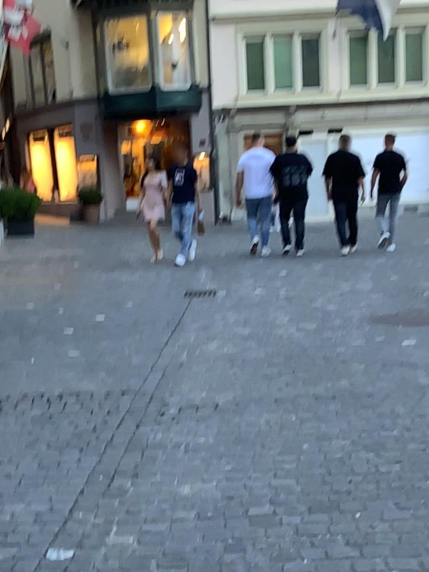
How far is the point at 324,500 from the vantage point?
3.40 meters

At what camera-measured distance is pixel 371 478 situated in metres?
3.60

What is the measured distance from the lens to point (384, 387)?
16.2 ft

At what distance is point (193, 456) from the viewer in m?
4.04
